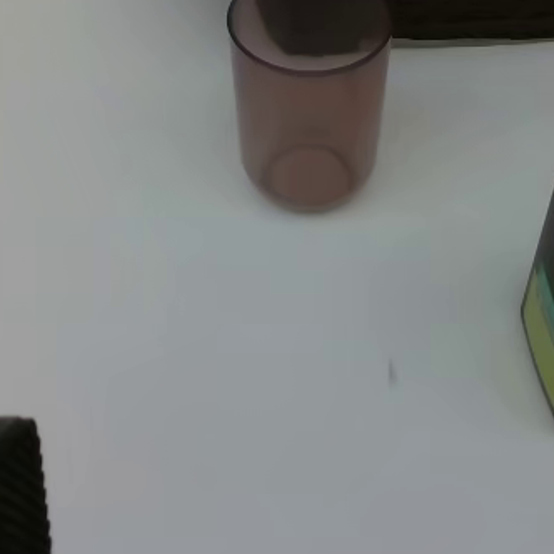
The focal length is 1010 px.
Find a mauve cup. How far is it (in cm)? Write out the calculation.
Pixel: (311, 27)
Edges: (236, 89), (384, 89)
Size in pixels = 384 − 236 = 148 px
True size ≈ 6.3 cm
Depth = focal length × true size ÷ size in pixels = 1010 × 6.3 ÷ 148 = 43.0 cm
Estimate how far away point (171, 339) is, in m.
0.43
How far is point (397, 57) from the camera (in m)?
0.54
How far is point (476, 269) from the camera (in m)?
0.46
